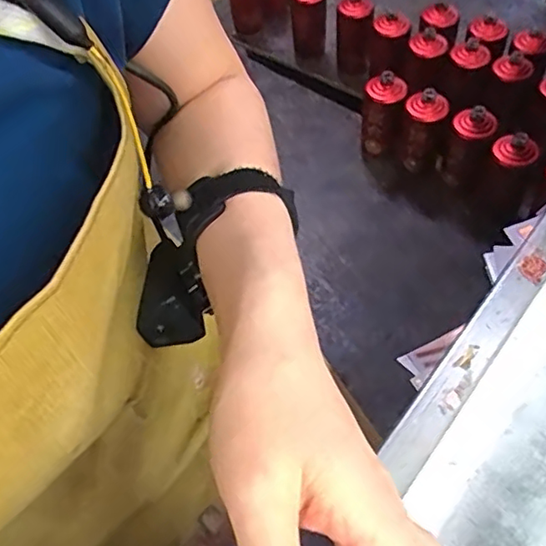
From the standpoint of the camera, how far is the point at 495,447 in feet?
1.028

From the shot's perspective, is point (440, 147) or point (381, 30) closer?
point (440, 147)

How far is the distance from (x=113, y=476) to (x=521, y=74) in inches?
44.40

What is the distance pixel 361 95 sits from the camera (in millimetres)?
1398

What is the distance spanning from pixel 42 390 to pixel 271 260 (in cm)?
10.5

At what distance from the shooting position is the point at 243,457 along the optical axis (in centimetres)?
18.6

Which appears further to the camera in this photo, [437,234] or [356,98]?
[356,98]

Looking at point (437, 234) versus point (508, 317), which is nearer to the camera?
point (508, 317)

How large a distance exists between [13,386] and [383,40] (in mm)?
1278

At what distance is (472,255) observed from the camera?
109.0 centimetres

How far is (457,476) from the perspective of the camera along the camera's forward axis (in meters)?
0.304

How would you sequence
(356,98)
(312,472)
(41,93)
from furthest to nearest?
(356,98) > (41,93) > (312,472)

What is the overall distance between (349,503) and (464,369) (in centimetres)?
17.1

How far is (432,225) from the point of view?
1152 mm

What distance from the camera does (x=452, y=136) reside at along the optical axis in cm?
108.3

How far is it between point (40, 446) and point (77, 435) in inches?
0.88

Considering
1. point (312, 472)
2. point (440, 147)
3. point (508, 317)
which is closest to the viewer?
point (312, 472)

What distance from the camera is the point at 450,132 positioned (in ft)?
3.558

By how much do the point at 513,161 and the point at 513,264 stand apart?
2.395 ft

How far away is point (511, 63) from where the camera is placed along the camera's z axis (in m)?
1.155

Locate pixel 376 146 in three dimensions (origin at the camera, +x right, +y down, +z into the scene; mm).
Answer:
(212, -260, 1201)

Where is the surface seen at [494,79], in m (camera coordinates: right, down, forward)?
(0.446, -0.389, 1.177)

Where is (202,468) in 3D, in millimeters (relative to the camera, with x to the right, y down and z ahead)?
(-48, 132, 395)
